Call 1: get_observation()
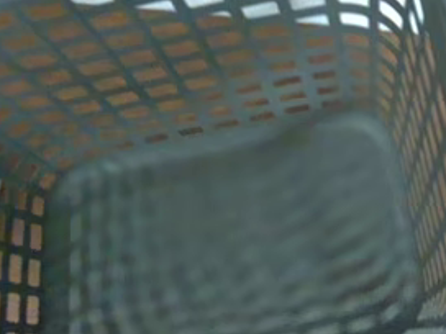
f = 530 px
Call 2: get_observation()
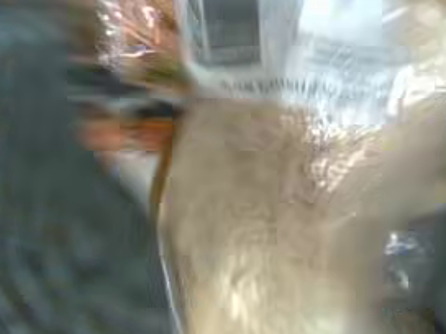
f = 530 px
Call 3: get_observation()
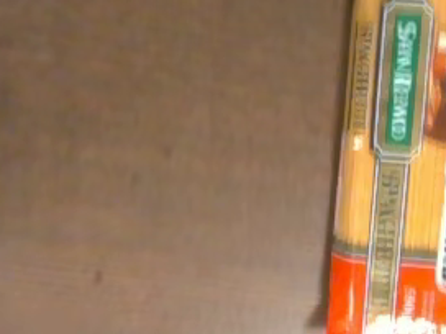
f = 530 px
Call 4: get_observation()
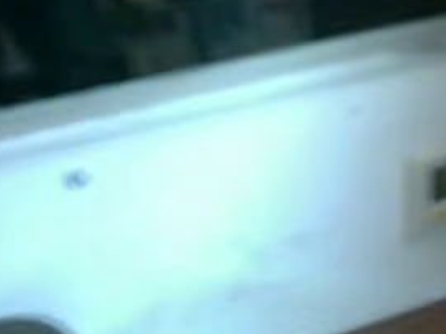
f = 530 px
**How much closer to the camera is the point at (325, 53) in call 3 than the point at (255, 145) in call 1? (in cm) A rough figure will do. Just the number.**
26

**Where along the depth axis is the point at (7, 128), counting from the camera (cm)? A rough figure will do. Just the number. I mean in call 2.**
34

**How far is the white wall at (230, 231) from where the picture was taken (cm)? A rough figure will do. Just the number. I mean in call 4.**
58

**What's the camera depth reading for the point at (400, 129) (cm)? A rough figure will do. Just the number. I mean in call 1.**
45

